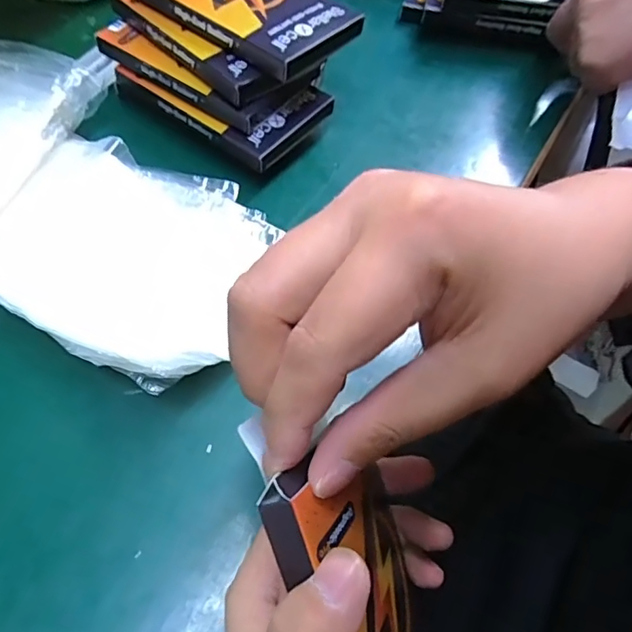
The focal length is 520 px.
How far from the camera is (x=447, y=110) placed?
16.51 inches

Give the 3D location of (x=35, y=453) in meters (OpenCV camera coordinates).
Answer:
(-0.139, 0.068, 0.237)

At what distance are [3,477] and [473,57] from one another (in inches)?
18.03

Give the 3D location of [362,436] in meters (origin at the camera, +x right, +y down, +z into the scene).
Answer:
(0.013, 0.035, 0.147)

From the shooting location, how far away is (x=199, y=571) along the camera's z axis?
0.715 ft

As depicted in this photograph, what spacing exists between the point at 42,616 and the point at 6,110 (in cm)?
28.8

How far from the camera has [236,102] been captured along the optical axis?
331 millimetres

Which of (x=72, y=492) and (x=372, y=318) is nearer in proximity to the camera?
(x=372, y=318)

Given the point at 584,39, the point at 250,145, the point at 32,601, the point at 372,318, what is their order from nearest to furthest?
the point at 372,318, the point at 32,601, the point at 250,145, the point at 584,39

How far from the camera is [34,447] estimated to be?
9.39 inches

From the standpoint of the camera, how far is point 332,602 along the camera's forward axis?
5.29 inches

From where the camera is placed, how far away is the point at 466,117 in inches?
16.39

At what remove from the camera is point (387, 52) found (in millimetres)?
459

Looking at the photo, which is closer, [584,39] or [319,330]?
[319,330]

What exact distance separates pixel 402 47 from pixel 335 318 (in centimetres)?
40.6

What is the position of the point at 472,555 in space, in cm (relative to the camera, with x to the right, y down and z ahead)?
(7.6, 11.9, 24.8)

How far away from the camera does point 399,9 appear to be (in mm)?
487

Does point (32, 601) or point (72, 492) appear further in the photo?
point (72, 492)

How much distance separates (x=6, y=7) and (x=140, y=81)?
0.182 m

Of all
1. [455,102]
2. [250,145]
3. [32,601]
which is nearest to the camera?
[32,601]

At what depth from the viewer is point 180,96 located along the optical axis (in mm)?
354

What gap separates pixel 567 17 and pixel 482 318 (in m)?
0.362

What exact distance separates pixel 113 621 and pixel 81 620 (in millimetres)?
14
